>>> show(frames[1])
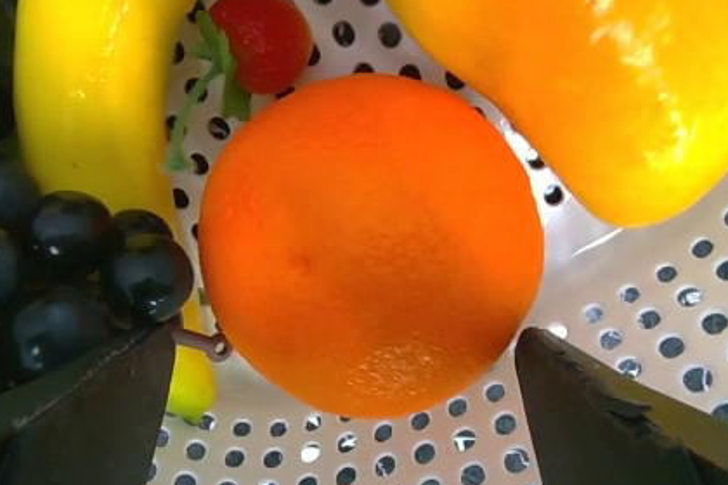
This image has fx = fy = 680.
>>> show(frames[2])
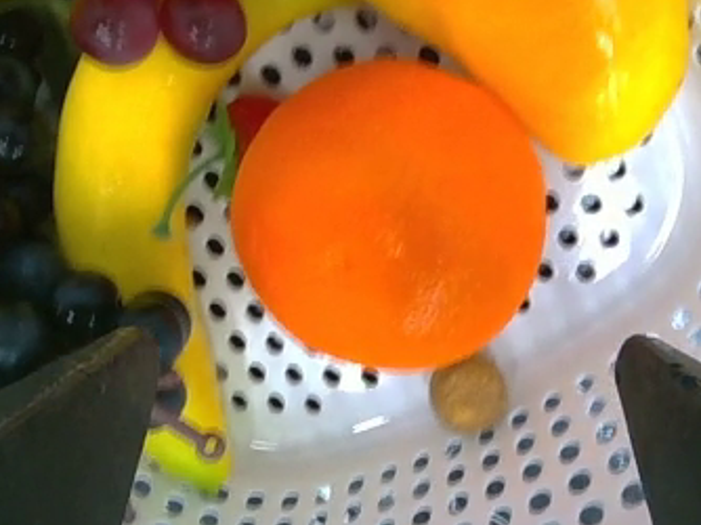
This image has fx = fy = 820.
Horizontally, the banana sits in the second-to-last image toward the left.
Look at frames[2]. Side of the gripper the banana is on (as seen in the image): left
